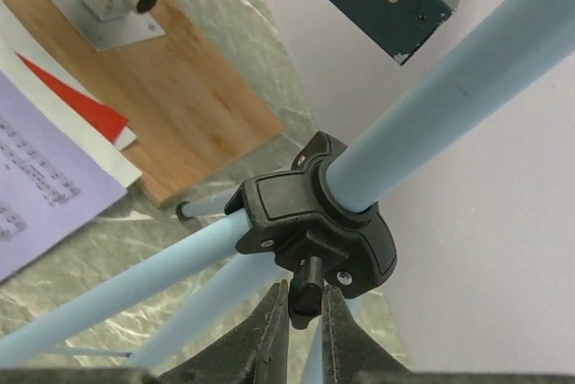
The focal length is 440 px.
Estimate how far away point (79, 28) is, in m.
0.46
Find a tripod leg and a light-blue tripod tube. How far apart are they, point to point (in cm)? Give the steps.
Tripod leg: pixel (205, 249), depth ≈ 14.8 cm
Light-blue tripod tube: pixel (531, 31), depth ≈ 9.2 cm
Offset across the image ≈ 9.6 cm
Depth offset = 14.8 − 9.2 = 5.6 cm
Total distance = √(offset across the image² + depth offset²) = √(9.6² + 5.6²) = 11.1 cm
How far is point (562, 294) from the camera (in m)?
0.43
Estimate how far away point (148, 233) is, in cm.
42.2
